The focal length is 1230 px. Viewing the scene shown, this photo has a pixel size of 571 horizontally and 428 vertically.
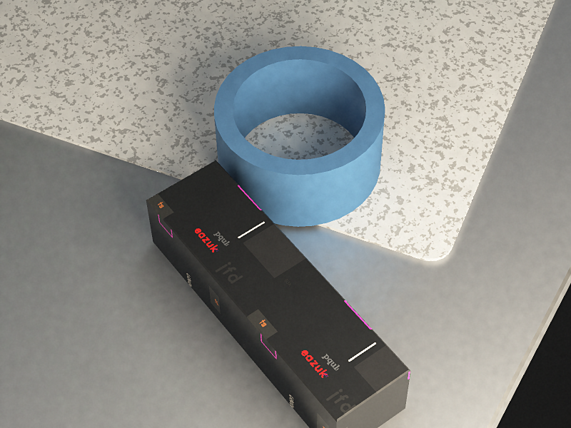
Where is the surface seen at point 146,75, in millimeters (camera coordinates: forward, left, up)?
(782, 88, 88)

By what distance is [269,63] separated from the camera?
2.368 feet

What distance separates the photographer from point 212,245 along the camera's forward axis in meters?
0.66

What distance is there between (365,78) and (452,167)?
0.08 m

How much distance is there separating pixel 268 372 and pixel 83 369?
10.0cm

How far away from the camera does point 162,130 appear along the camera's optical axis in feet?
2.48

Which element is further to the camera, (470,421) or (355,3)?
(355,3)

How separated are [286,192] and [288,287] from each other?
6.9 cm

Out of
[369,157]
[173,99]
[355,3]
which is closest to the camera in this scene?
[369,157]

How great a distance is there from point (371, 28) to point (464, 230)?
0.551ft

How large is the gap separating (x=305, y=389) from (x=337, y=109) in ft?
0.67

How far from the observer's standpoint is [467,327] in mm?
672

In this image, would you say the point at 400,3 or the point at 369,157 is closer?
the point at 369,157

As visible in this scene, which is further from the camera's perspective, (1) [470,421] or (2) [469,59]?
(2) [469,59]

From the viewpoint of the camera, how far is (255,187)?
0.69 m

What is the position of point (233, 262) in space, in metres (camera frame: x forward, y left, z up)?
(0.649, 0.027, -0.026)

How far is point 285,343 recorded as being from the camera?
0.62 metres

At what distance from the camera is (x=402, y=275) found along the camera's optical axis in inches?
27.26

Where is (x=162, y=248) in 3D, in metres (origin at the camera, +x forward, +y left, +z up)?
(0.698, 0.070, -0.020)

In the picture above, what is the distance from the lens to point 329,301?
2.080ft

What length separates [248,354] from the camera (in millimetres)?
661

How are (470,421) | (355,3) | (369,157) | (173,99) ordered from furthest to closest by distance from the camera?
(355,3) > (173,99) > (369,157) > (470,421)

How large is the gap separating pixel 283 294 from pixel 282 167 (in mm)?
77
